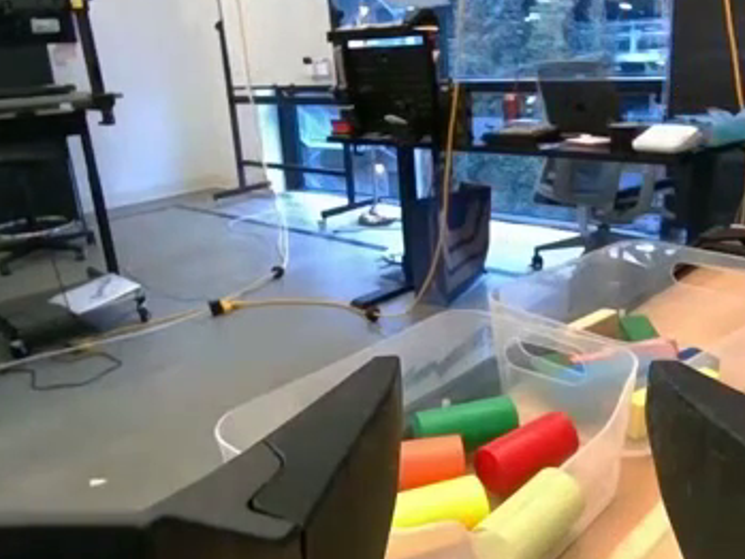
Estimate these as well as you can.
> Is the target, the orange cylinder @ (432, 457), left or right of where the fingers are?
left
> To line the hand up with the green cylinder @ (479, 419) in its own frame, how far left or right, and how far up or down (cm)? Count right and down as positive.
[0.9, 16.6]
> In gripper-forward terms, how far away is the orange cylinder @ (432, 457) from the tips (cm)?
22.5
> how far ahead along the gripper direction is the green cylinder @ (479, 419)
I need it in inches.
10.2
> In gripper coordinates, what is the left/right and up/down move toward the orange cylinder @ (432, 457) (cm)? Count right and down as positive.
[-1.8, 16.8]
